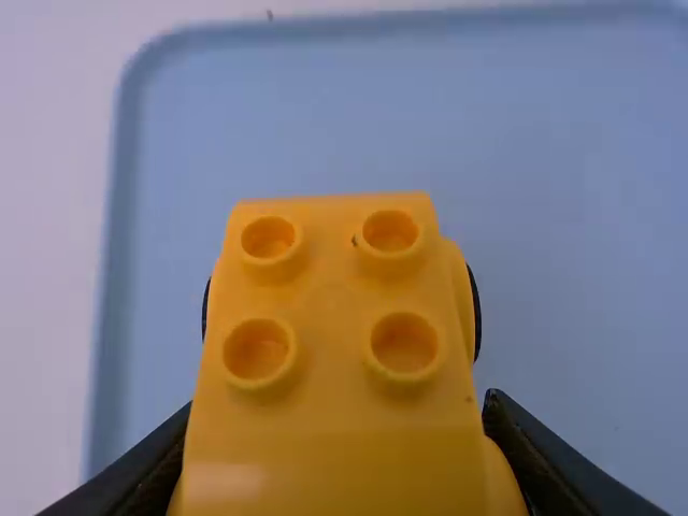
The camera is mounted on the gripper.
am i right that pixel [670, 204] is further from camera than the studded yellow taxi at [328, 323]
yes

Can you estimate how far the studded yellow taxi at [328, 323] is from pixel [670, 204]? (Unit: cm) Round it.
My estimate is 17cm.

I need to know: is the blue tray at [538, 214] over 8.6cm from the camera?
yes

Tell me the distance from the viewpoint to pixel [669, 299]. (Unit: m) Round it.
It's about 0.16m away.

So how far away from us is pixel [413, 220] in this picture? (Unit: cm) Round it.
Close to 7cm.

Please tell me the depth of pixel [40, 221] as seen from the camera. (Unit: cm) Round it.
That's 18cm.

